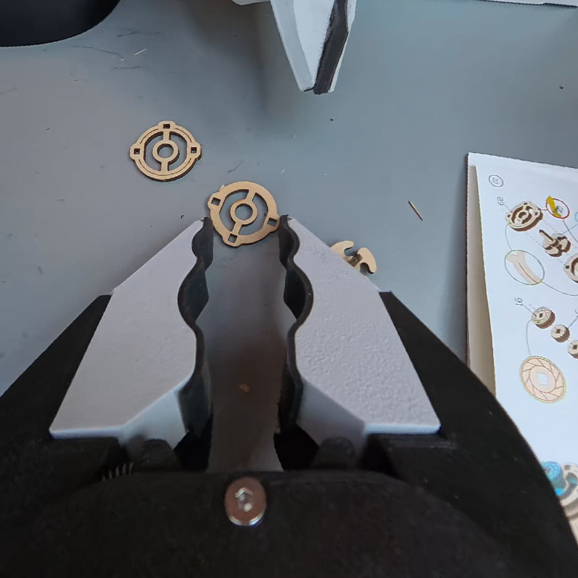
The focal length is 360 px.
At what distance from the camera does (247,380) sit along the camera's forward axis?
0.463 feet

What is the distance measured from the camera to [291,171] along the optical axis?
6.28 inches

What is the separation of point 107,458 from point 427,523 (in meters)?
0.049

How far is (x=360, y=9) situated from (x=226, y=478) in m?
0.223

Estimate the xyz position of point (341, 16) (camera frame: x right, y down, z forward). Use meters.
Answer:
(0.018, -0.097, 0.120)

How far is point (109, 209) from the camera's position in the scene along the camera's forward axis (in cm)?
14.8

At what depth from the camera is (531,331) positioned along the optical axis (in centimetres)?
14.1

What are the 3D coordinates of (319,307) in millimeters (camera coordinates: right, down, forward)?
(7, 4, 92)

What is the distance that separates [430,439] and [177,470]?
43mm

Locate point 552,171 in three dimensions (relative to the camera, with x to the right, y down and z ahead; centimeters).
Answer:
(11.7, -5.5, 17.0)

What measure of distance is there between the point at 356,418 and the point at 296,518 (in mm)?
22

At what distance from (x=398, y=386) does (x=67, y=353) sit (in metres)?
0.070

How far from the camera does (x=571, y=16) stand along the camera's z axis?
0.191 m

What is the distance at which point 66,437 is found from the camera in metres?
0.061

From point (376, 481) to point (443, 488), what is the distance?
12 mm

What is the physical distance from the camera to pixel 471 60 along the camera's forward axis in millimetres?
180

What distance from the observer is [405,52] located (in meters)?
0.178

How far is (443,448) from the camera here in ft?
0.219
